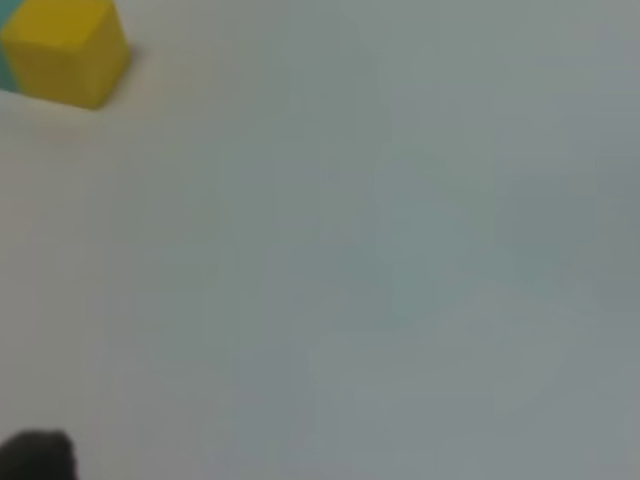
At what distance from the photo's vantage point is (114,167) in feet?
1.51

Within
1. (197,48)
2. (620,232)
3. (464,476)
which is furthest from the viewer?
(197,48)

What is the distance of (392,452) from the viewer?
36.8 cm

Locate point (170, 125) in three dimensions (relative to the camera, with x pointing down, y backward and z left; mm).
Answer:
(-55, -475, 72)

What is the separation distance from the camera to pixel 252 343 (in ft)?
1.31

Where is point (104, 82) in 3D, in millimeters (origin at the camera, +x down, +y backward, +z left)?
(-77, -485, 104)

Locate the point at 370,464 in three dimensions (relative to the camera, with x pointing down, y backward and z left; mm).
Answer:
(84, -366, -19)

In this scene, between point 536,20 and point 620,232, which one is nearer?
point 620,232

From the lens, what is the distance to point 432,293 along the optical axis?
1.348 feet

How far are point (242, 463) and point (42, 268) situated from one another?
12.8 centimetres

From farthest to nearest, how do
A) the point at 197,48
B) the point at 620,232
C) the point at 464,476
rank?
1. the point at 197,48
2. the point at 620,232
3. the point at 464,476

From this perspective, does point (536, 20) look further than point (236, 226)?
Yes

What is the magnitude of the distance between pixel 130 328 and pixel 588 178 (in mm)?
216

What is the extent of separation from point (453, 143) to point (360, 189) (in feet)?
0.17

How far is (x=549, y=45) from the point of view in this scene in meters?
0.50

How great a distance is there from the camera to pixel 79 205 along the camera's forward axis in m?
0.45

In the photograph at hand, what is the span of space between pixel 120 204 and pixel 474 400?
0.597ft

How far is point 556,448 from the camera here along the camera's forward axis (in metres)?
0.37

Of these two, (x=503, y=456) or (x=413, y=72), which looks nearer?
(x=503, y=456)

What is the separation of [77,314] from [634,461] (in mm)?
229

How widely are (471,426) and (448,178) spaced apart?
0.413 ft

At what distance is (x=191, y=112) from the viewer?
0.48 metres

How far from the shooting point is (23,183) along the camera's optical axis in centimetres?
45.6
